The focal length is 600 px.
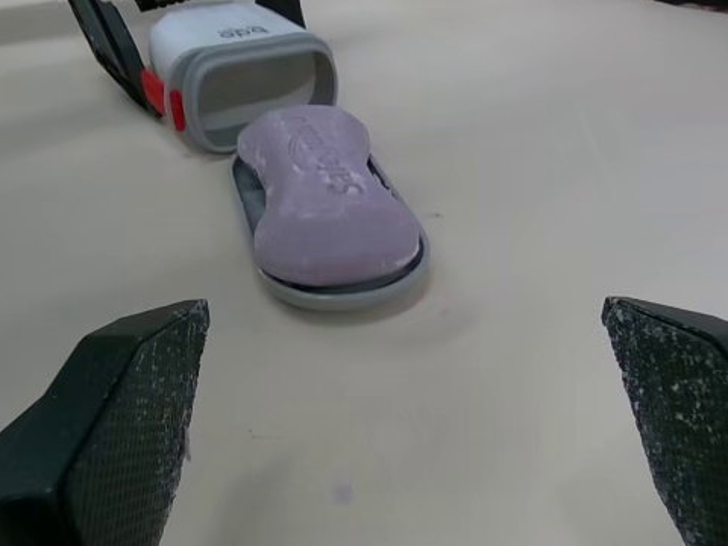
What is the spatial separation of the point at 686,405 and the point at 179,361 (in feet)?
0.238

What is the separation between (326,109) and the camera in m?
0.220

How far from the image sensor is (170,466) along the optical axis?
0.083 m

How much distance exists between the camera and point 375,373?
163 millimetres

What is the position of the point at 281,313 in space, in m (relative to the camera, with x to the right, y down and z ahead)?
(-0.025, 0.012, 0.180)

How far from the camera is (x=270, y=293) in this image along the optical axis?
7.35 inches

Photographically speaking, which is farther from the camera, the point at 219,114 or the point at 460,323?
the point at 219,114

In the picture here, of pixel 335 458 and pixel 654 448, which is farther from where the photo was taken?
pixel 335 458

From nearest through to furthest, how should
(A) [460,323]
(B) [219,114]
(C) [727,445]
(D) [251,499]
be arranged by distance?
(C) [727,445]
(D) [251,499]
(A) [460,323]
(B) [219,114]

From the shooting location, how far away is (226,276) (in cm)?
19.2

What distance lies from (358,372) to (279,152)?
0.081 meters

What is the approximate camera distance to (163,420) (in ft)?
0.262

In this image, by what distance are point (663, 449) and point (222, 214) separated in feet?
0.561

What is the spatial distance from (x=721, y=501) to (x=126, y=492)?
0.236ft

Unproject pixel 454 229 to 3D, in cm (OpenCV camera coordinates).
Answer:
(3.2, -1.6, 21.4)

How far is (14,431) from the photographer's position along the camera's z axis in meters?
0.061

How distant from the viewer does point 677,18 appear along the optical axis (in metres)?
0.415

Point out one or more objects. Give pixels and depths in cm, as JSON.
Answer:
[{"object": "soap", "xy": [326, 200], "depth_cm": 17.7}]
